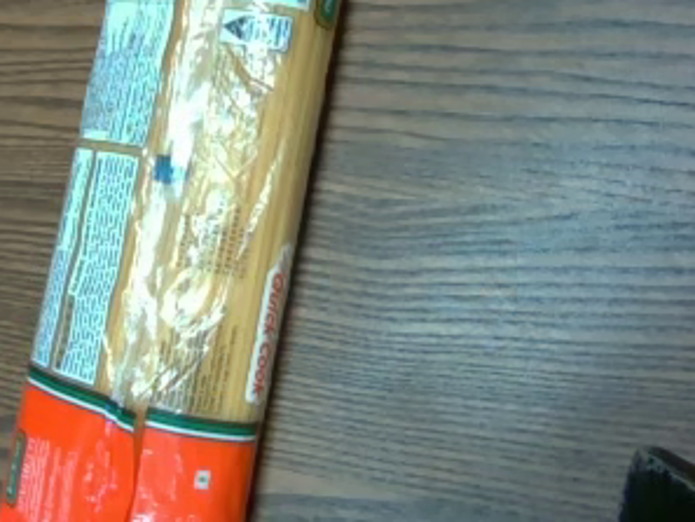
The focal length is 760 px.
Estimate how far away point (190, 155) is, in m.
0.240
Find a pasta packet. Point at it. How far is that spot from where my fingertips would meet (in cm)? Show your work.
Where the fingertips would meet: pixel (246, 488), depth ≈ 9.5 cm
Pasta packet: pixel (197, 214), depth ≈ 23.8 cm
Forward = object depth - fingertip depth = 23.8 - 9.5 = 14.3 cm
Right of the fingertips ≈ -1.5 cm
Down from the fingertips ≈ -3.3 cm
Distance = √(forward² + right² + down²) = √(14.3² + (-1.5)² + (-3.3)²) = 14.8 cm
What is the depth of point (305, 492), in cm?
24.5
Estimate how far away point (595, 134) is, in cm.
22.8
